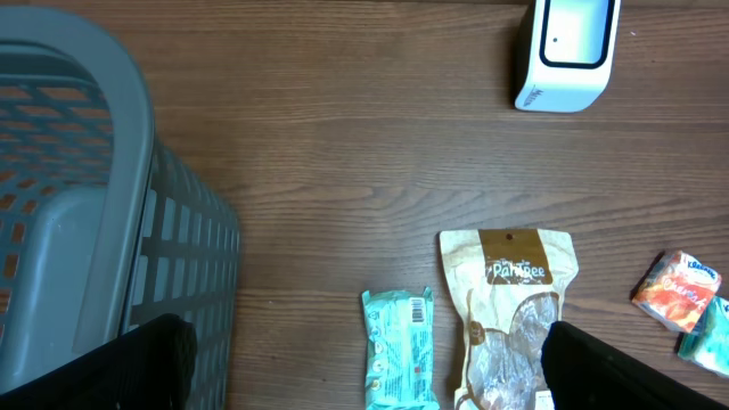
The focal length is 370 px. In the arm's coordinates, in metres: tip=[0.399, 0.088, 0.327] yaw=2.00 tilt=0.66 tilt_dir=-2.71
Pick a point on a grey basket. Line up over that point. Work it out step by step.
Grey basket: at (91, 205)
Spot straight below the gripper: (365, 295)
Error right in the image ≈ -0.296 m
Error up in the image ≈ 0.093 m
Image right, in the arm's axes = (cos(yaw), sin(yaw)) = (cos(2.00), sin(2.00)) = (-0.416, 0.909)
Image up, in the arm's axes = (-sin(yaw), cos(yaw)) = (-0.909, -0.416)
Move = error right * image right + error up * image up = -0.296 * (-0.416, 0.909) + 0.093 * (-0.909, -0.416) = (0.039, -0.308) m
New position = tip + move = (0.399, 0.088) + (0.039, -0.308) = (0.438, -0.220) m
Length of the move = sqrt(0.039^2 + (-0.308)^2) = 0.310 m
Lined up already (within 0.02 m)? 0.310 >= 0.02, so no
